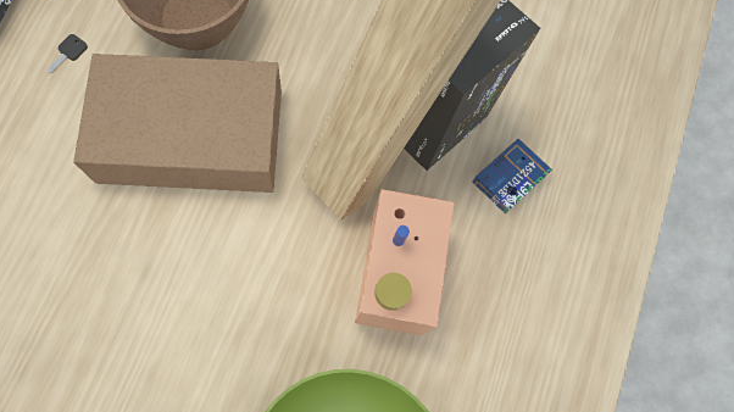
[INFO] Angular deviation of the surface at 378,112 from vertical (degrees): 23 degrees
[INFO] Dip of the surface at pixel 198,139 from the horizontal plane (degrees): 0 degrees
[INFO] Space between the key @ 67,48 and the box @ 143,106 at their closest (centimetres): 5.1 cm
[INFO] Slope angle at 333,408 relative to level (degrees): 31 degrees
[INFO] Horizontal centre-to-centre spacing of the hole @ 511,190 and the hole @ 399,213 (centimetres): 13.1 cm
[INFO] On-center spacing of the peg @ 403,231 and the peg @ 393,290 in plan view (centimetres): 4.7 cm
